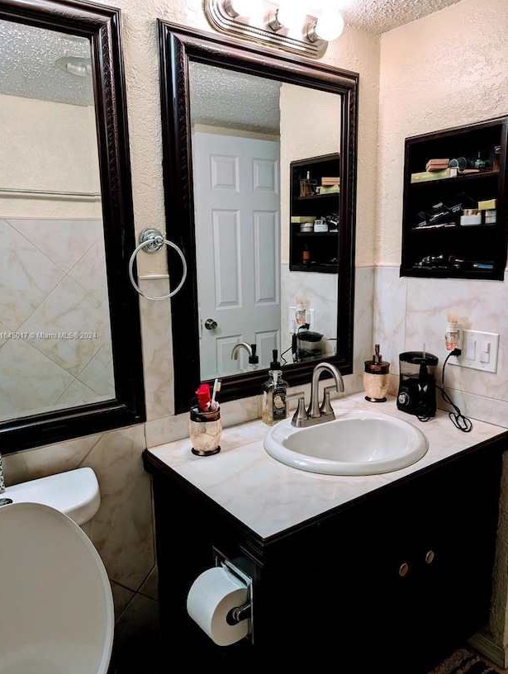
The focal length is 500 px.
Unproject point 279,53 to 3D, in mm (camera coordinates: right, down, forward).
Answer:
(79, -877, 1531)

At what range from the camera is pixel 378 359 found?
1832 millimetres

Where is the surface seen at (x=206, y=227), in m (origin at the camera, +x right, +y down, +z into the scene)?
(-0.14, -0.33, 1.48)

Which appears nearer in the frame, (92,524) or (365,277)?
(92,524)

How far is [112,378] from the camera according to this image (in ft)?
4.45

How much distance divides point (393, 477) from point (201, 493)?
0.49m

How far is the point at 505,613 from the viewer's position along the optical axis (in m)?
1.66

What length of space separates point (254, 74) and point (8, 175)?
2.60 feet

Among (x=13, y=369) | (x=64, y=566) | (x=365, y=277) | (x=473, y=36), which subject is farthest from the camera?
(x=365, y=277)

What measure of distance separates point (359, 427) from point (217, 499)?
64cm

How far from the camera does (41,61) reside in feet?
3.84

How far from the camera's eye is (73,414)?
4.23 ft

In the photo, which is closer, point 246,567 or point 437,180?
point 246,567

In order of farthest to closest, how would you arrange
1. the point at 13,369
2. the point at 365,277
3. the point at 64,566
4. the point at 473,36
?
the point at 365,277 > the point at 473,36 > the point at 13,369 > the point at 64,566

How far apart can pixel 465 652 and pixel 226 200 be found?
1.73m

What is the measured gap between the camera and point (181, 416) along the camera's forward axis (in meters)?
1.48

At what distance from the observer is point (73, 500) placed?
114cm

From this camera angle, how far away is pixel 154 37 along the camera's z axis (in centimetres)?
129

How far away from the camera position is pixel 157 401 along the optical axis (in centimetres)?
142

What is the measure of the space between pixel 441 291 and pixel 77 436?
4.13ft

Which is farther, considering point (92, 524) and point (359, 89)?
point (359, 89)

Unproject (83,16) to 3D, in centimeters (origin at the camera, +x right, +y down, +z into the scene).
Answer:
(-40, -75, 116)

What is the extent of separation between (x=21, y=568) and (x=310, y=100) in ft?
5.15
